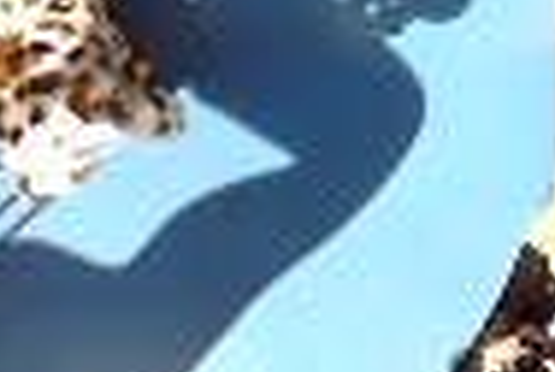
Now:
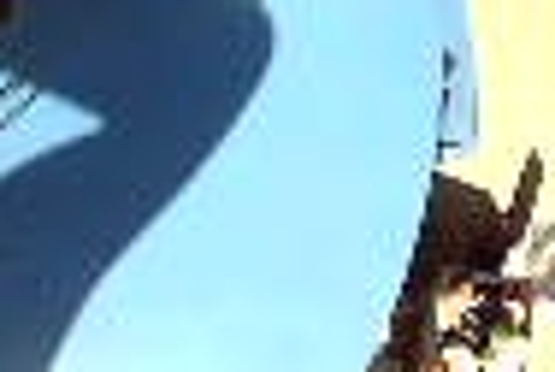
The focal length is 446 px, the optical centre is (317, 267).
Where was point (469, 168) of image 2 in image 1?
[539, 228]
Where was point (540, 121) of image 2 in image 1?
out of view
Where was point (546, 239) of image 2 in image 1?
out of view
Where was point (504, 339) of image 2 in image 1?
out of view
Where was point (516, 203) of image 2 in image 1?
out of view
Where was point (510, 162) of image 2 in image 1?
out of view
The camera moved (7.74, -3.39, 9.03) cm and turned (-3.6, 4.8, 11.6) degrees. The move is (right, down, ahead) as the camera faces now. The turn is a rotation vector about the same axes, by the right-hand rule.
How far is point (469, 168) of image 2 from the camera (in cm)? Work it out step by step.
Match in image 1: (539, 228)
Lens distortion: too large to triangulate
Depth by eye: about 165.3 cm
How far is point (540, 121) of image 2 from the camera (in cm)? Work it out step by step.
Match in image 1: out of view, so can't triangulate
Depth by eye: about 195.1 cm
